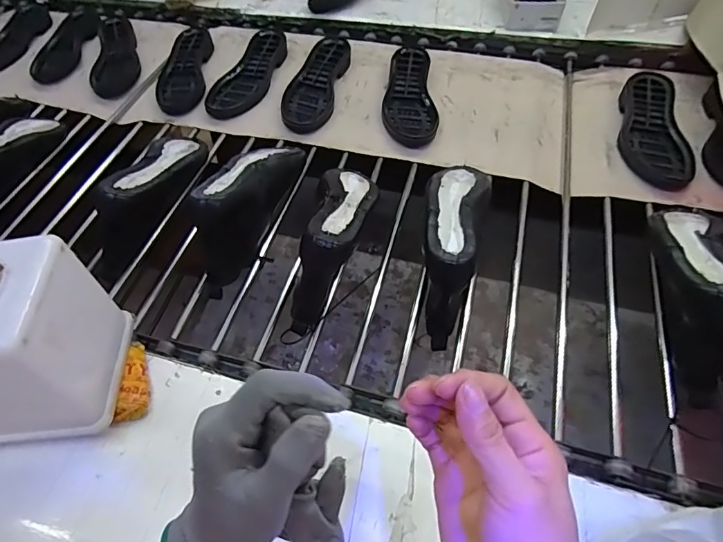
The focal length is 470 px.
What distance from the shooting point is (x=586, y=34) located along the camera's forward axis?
0.979m

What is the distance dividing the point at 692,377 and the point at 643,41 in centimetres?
72.6

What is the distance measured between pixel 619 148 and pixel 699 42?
0.913 ft

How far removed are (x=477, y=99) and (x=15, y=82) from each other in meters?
0.950

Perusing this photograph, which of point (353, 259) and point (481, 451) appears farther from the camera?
point (353, 259)

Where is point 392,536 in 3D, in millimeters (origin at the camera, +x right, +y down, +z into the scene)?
(25, 241, 443)

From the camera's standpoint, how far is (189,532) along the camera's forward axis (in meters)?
0.259

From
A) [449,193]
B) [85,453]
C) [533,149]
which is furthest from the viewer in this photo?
[533,149]

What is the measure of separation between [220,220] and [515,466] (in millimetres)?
478

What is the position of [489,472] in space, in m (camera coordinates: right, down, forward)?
(0.059, 0.096, 0.239)

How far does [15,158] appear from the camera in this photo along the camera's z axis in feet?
2.343

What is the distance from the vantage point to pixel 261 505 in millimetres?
239

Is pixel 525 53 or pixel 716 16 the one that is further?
pixel 525 53

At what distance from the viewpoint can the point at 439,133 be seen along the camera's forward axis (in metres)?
0.843

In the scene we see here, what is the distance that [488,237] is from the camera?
855mm

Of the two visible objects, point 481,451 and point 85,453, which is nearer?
point 481,451

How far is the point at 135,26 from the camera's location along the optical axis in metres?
1.043

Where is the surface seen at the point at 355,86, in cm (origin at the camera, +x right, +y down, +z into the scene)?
(-1.6, -36.3, 91.8)

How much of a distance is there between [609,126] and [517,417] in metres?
0.757

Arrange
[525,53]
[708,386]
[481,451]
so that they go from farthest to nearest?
[525,53], [708,386], [481,451]

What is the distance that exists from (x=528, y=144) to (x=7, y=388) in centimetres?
80.9

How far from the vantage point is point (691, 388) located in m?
0.552

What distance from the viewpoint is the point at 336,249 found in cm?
56.0
